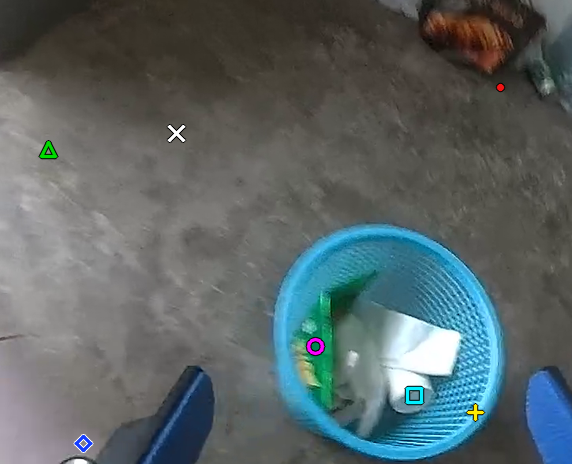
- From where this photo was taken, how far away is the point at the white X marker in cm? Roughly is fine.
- Around 78 centimeters.
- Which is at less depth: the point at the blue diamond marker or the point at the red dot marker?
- The point at the blue diamond marker.
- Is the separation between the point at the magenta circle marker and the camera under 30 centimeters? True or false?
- False.
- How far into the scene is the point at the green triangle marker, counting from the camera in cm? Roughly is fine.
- Around 71 centimeters.
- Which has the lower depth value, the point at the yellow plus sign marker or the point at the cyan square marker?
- The point at the yellow plus sign marker.
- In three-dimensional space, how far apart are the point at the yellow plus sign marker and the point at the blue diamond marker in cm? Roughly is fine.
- Around 46 centimeters.
